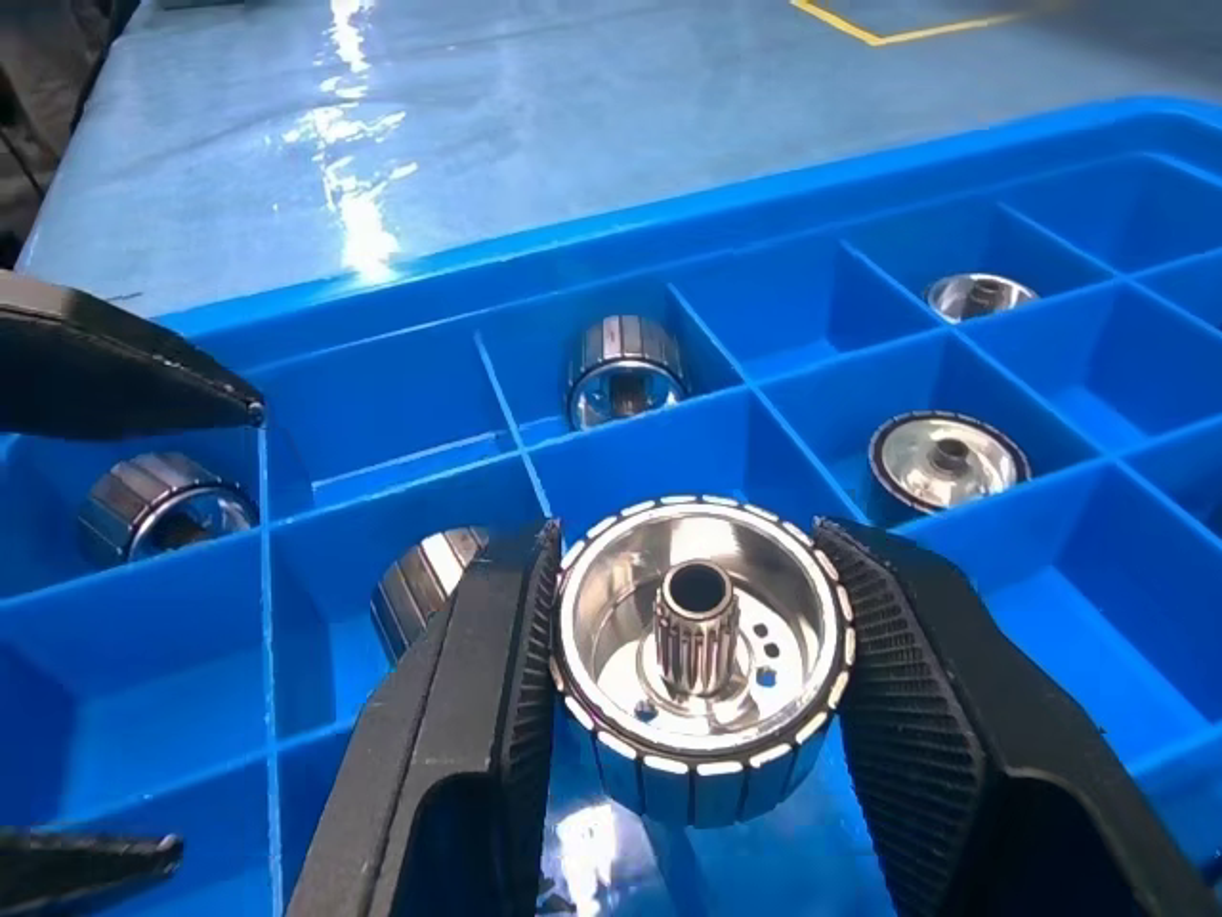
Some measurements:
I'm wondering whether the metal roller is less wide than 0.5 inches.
Nope

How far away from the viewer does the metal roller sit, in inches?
3.2

